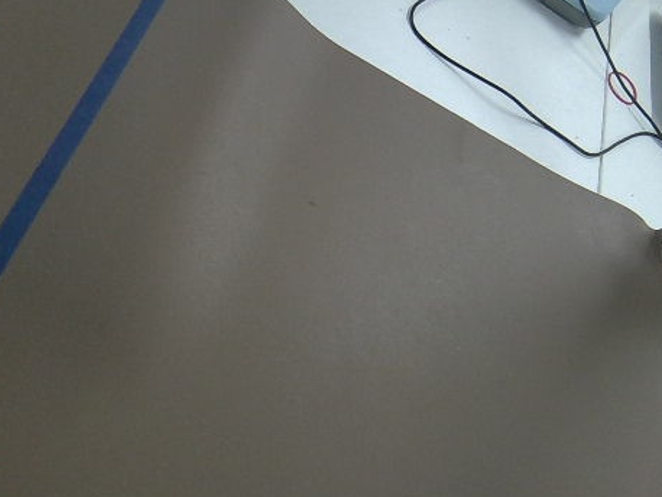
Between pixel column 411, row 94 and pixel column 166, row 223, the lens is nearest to pixel column 166, row 223.
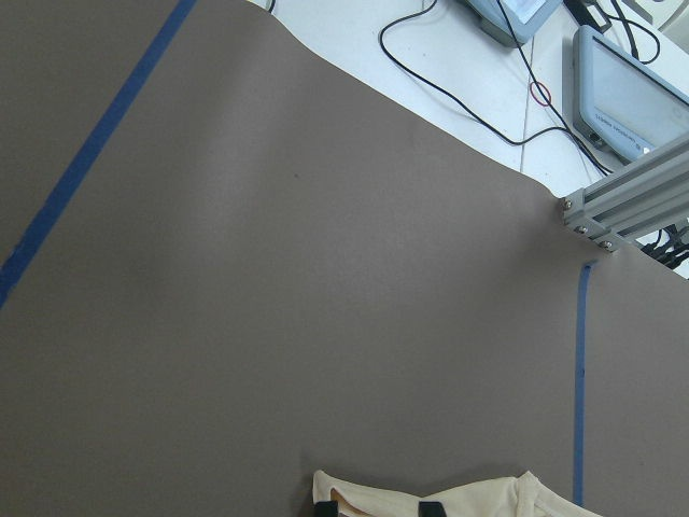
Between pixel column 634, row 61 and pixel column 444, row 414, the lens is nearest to pixel column 444, row 414.
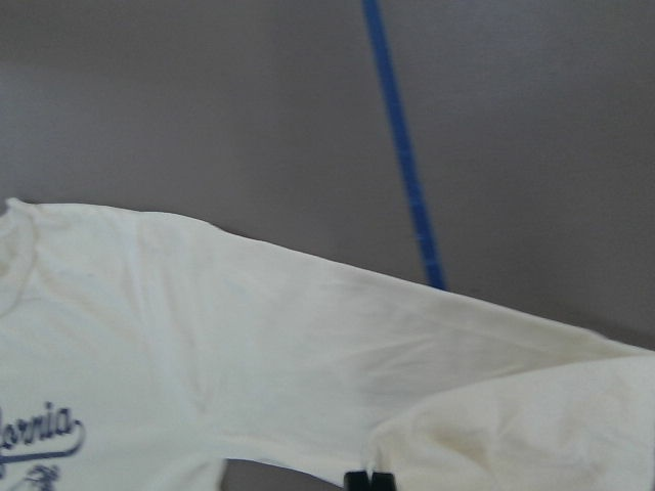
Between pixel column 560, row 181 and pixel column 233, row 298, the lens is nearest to pixel column 560, row 181.
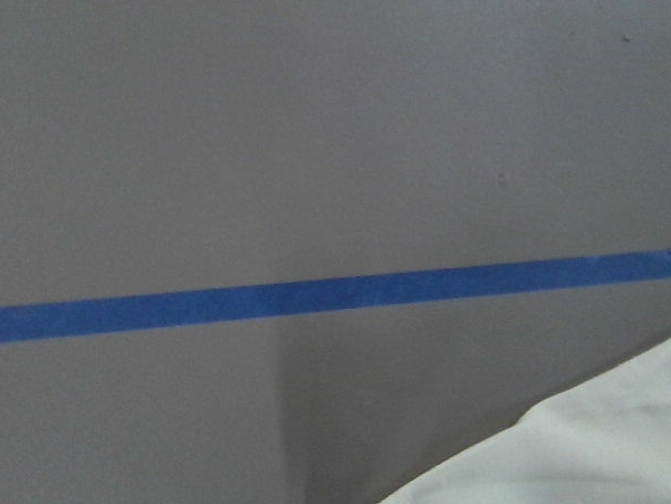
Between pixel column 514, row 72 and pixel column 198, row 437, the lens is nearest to pixel column 198, row 437.
